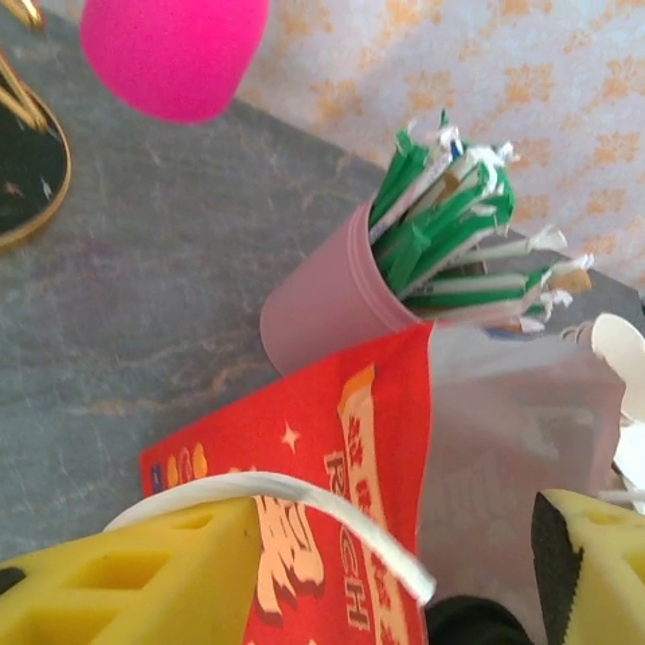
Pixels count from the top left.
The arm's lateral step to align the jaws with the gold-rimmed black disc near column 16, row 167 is 247 millimetres left.
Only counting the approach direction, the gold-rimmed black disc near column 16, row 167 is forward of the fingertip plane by 282 millimetres.
